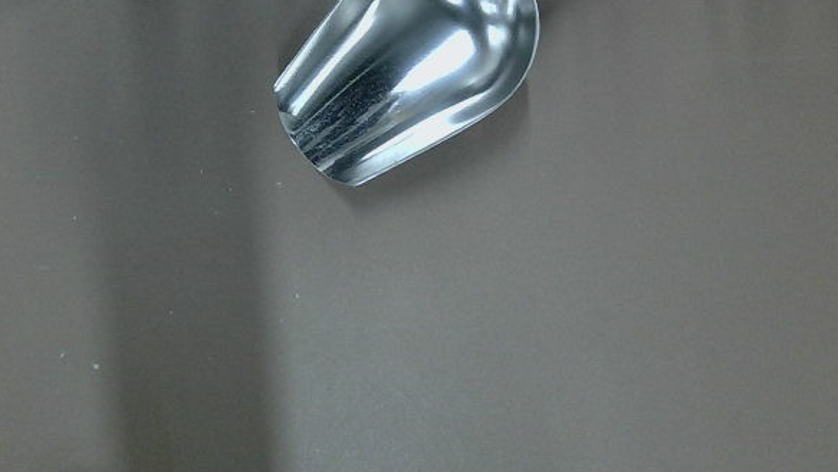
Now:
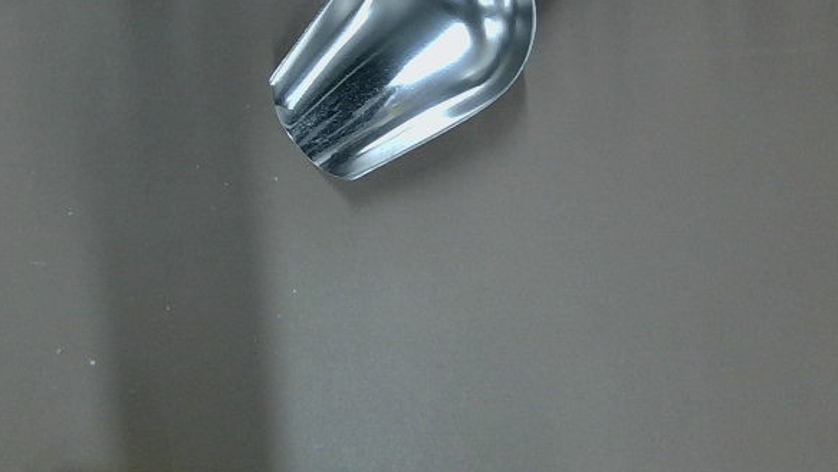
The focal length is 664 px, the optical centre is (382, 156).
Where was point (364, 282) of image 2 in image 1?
[366, 288]
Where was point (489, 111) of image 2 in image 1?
[492, 118]
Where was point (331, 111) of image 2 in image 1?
[335, 117]
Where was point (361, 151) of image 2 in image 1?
[364, 157]
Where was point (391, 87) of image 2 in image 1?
[395, 93]
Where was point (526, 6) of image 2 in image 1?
[529, 14]
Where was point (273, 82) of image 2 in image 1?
[278, 88]
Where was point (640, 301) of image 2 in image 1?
[641, 308]
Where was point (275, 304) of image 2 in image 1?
[277, 309]
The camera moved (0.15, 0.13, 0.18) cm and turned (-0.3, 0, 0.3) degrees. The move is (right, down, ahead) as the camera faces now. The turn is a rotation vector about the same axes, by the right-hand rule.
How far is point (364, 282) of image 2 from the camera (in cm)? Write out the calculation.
In image 1: (366, 288)
Lens distortion: small
With the camera's turn undone = (366, 288) rotated by (0.3, 0, -0.3) degrees = (367, 284)
Shift in x = 367 − 364 = 3 px, too small to triangulate
Depth by eye ≈ 36.6 cm
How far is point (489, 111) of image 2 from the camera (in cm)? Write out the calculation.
In image 1: (492, 118)
Lens distortion: small
With the camera's turn undone = (492, 118) rotated by (0.3, 0, -0.3) degrees = (492, 114)
Shift in x = 492 − 489 = 3 px, too small to triangulate
Depth by eye ≈ 36.7 cm
